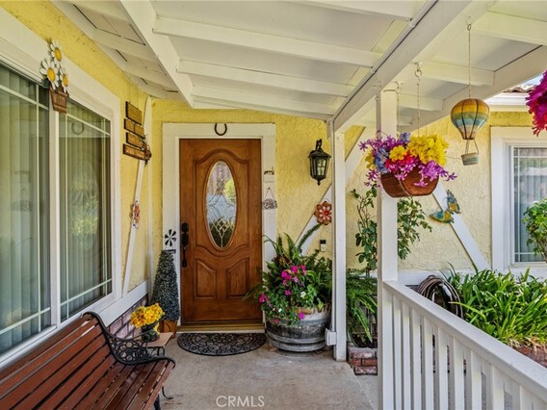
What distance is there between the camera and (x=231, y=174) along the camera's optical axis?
367 cm

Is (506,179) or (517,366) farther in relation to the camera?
(506,179)

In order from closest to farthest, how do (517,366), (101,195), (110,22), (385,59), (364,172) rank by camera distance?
(517,366) → (385,59) → (110,22) → (101,195) → (364,172)

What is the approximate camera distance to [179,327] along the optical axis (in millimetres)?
3615

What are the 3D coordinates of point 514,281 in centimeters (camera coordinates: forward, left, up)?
(323, -238, -76)

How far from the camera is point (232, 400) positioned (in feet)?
7.74

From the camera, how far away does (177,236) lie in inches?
143

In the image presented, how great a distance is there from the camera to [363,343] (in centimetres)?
297

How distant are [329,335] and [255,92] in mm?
2210

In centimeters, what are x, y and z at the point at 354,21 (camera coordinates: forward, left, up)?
(168, -41, 93)

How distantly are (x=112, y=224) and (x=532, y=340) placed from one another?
3555 mm

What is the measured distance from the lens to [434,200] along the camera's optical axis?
3.72 meters

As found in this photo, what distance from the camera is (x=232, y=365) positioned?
286cm

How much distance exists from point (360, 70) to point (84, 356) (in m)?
2.39

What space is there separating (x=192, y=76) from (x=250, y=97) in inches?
20.1

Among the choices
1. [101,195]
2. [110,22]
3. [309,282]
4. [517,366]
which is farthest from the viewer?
[309,282]

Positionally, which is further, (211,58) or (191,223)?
(191,223)

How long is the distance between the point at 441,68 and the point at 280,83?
1088 mm

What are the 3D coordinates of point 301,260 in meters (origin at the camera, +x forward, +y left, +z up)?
(3.34, -0.29, -0.55)

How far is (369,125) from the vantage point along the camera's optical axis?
139 inches

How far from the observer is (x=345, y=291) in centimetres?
297

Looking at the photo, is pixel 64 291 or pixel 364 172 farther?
pixel 364 172

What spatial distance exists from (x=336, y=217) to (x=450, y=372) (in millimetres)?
1739
